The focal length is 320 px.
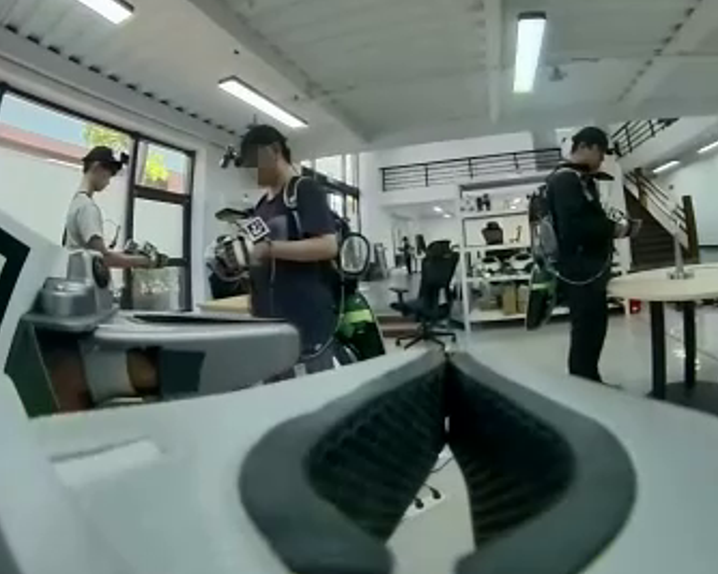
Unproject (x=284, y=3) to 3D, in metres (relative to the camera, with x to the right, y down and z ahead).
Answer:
(-0.683, -1.977, 1.805)

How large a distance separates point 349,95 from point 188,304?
3481 millimetres

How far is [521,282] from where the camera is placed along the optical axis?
3.54 m

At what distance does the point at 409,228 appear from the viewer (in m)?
4.45

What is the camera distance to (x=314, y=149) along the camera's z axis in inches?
174.78

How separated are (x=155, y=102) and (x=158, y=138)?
0.51m

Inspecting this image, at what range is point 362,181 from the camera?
462.6 cm

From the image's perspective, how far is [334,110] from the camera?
3.46 meters

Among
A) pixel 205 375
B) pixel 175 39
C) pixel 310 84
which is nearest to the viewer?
pixel 205 375

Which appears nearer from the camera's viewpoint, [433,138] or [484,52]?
[484,52]

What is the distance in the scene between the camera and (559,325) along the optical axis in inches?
131.03

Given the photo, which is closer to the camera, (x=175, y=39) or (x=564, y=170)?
(x=564, y=170)

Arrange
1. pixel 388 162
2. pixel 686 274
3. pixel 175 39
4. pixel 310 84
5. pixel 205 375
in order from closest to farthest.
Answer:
pixel 205 375
pixel 686 274
pixel 175 39
pixel 310 84
pixel 388 162

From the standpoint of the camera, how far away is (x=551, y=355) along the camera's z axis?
2582 mm

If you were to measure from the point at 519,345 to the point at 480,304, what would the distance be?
116.4cm

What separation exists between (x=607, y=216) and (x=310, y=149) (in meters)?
4.12

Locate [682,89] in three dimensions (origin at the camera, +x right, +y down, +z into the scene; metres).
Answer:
(4.127, -2.331, 2.232)

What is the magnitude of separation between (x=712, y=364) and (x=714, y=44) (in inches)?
126.02

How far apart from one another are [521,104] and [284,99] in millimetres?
3024

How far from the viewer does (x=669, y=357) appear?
1.82m

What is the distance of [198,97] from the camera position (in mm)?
3310

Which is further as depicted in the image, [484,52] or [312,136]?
[312,136]

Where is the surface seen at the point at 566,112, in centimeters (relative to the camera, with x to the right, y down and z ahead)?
(277.6, -228.0, 329.0)
